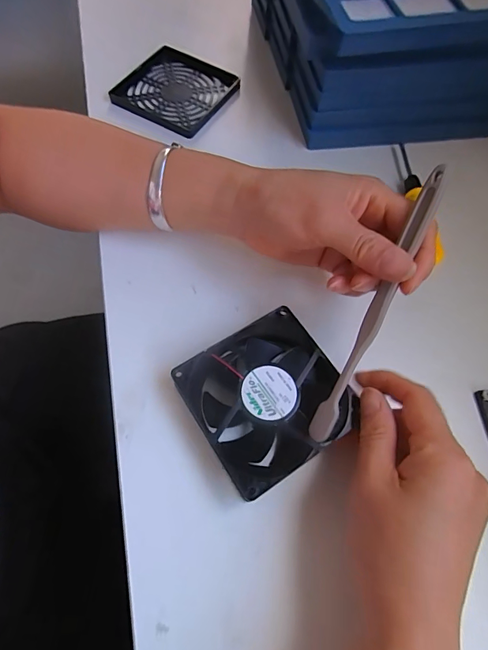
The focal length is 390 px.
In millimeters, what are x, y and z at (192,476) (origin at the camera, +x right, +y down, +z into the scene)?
(-33, 97, 251)

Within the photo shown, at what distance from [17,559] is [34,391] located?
174 mm

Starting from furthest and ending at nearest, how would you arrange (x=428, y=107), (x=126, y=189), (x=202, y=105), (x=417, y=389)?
(x=202, y=105)
(x=428, y=107)
(x=126, y=189)
(x=417, y=389)

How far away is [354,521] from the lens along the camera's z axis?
20.1cm

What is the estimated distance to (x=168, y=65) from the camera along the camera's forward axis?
419 mm

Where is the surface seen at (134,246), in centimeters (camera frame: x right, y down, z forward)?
(-8.8, -6.3, 31.6)

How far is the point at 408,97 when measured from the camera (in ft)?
1.127

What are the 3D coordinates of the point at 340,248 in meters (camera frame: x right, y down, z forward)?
(0.057, -0.046, 0.234)

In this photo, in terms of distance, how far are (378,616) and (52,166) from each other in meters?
0.330

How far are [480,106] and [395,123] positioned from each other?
79mm

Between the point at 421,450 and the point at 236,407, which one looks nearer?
the point at 421,450

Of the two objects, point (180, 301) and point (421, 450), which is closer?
point (421, 450)

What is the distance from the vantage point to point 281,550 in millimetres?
230

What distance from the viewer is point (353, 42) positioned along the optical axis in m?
0.282

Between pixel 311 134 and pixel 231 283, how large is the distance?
0.588ft

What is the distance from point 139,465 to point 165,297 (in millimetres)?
122

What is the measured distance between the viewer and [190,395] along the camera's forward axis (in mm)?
249

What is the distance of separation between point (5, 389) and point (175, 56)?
417 millimetres

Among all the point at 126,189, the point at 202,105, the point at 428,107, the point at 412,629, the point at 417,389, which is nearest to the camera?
the point at 412,629

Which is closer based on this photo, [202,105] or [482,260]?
[482,260]

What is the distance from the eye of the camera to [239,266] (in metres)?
0.314

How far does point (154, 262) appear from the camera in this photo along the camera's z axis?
312mm

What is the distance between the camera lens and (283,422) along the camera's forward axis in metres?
0.240
